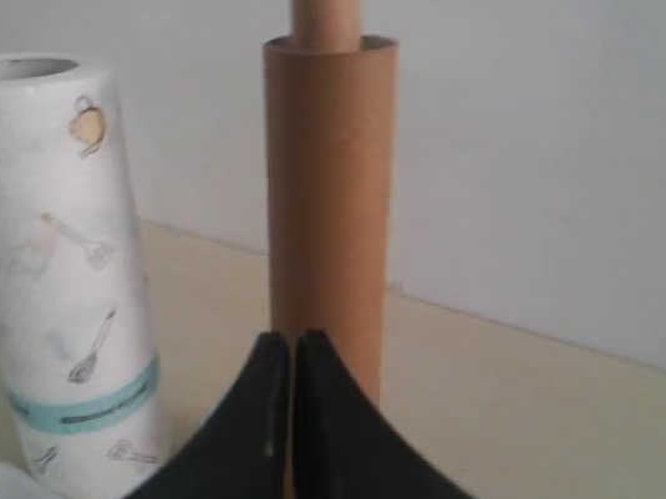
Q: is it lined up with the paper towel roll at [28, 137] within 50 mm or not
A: No.
